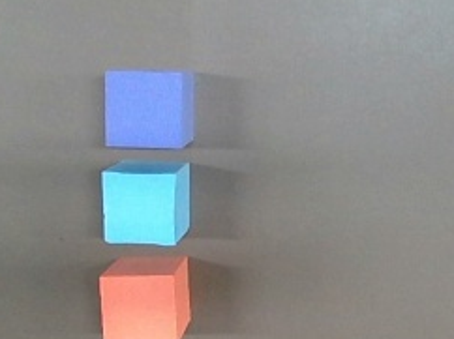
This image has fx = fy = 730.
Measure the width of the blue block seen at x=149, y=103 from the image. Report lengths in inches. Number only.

2.7

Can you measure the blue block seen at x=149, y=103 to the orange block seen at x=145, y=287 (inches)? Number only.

5.9

